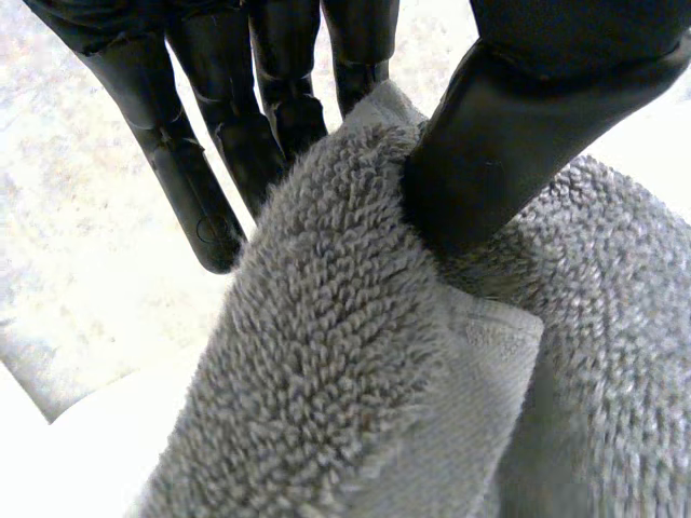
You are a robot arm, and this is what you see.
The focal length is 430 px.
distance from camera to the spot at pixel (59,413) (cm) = 56.3
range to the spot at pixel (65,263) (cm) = 53.0
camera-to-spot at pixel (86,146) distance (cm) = 51.1
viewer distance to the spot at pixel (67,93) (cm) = 49.3
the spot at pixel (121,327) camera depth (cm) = 56.9
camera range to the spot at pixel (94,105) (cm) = 50.4
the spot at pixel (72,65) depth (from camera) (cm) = 48.9
